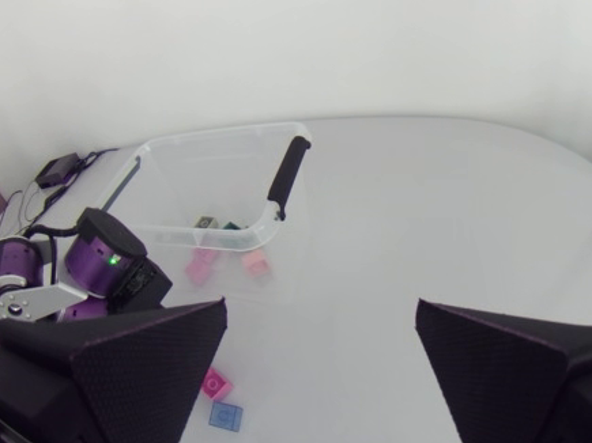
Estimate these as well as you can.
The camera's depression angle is 46°.
